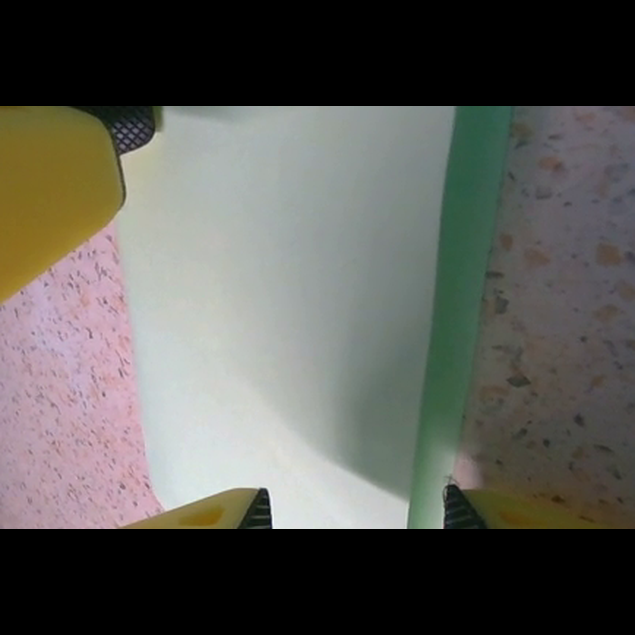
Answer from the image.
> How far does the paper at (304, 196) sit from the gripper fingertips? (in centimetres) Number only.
5.4
